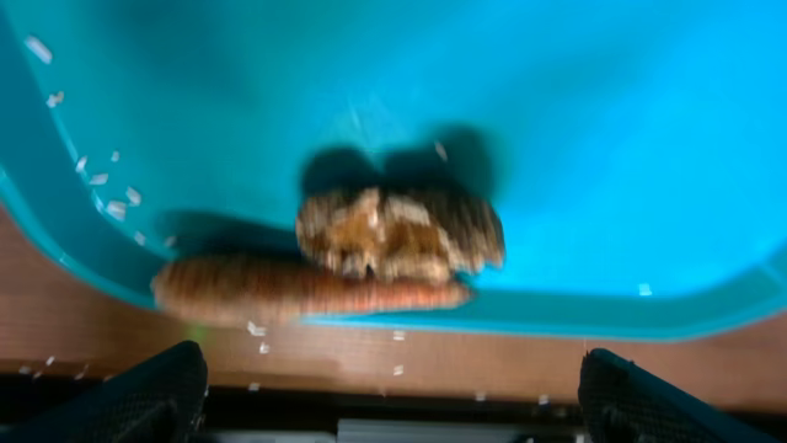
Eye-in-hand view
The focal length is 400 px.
**How far does the TCP still need to travel forward to reach the level of the teal tray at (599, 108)?
A: 0.113 m
B: 0.238 m
C: 0.502 m
D: 0.053 m**
D

**In which direction and by how much should the end effector translate sideways to align with the teal tray?
A: 0.063 m to the right
B: 0.063 m to the left**
A

**Determine the vertical component, in the gripper camera image, of the teal tray's offset from the gripper's pointing line.
A: 0.050 m up
B: 0.050 m down**
A

